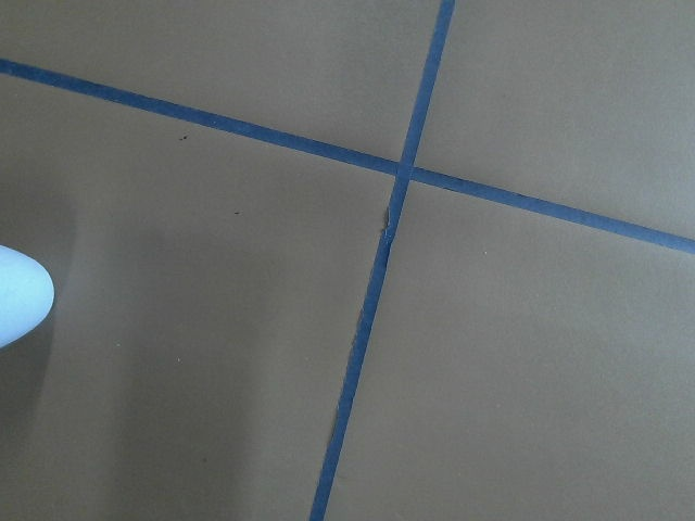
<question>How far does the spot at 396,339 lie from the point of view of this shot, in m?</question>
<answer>about 0.367 metres</answer>
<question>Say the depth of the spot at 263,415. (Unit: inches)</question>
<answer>about 14.2 inches</answer>
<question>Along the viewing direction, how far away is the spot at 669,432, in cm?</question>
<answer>about 37.9 centimetres</answer>
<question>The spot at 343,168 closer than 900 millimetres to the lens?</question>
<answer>yes</answer>
